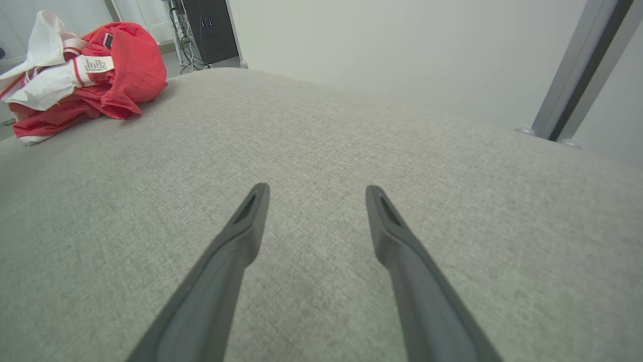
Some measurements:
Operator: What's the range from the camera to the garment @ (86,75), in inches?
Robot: 10.9 in
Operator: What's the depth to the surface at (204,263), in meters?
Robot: 0.069 m
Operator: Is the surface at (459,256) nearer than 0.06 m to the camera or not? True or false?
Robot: false
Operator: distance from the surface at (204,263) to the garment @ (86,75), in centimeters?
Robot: 35.0 cm
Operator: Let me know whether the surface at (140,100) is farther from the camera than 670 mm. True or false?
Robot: false
